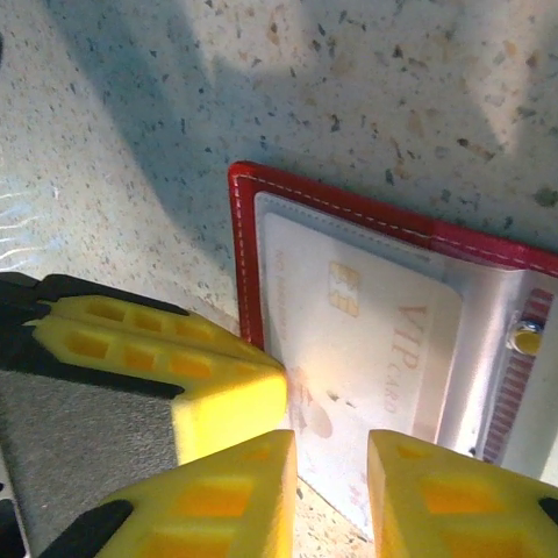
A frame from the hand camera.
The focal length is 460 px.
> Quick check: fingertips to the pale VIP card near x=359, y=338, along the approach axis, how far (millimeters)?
21
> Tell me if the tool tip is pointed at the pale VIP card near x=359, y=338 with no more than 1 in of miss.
Yes
